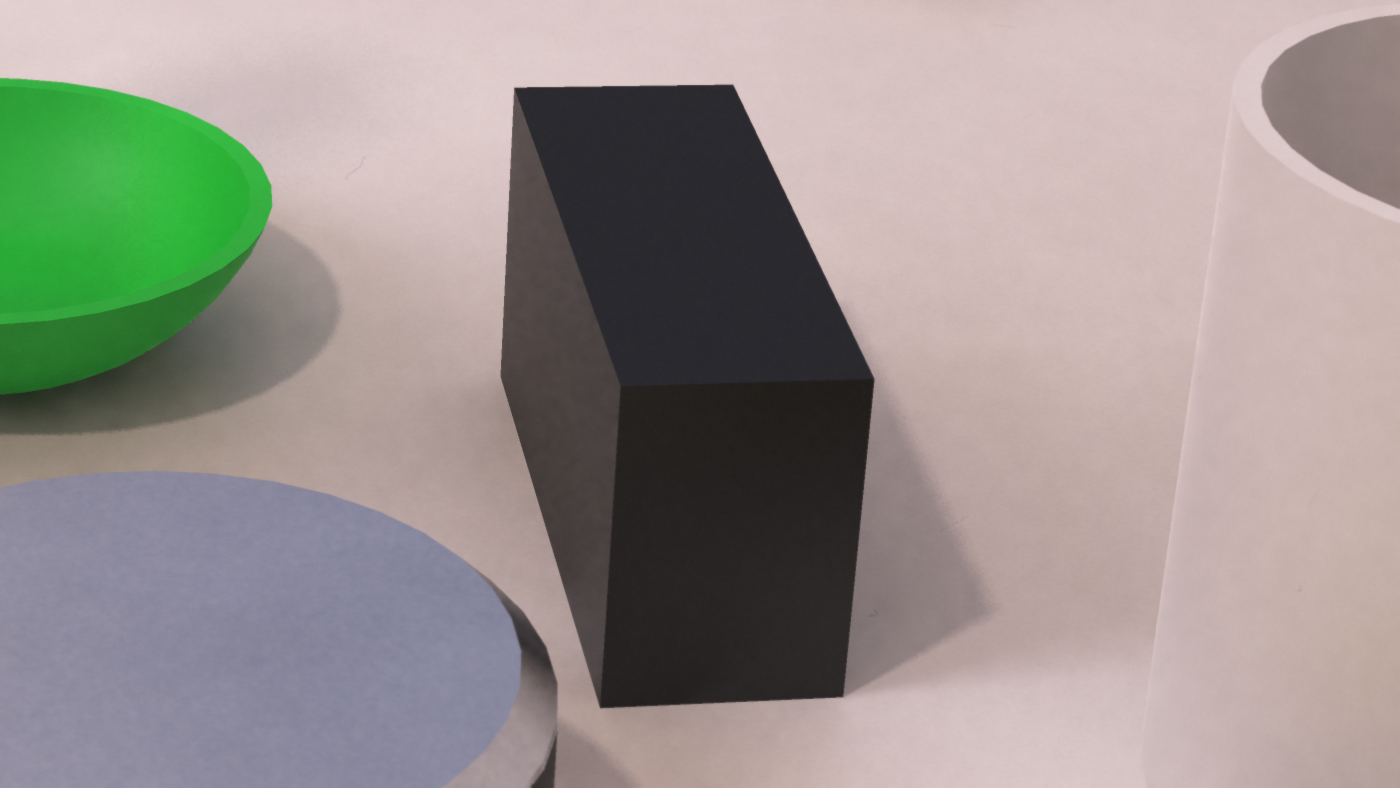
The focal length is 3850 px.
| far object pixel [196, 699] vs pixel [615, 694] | Pixel [615, 694] |
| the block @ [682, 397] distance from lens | 441 mm |
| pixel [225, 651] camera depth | 399 mm |
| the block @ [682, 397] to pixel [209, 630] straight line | 67 mm |
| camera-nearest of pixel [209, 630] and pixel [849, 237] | Pixel [209, 630] |
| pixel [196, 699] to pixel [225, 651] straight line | 10 mm |
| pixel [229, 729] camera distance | 386 mm |
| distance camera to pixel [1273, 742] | 425 mm |
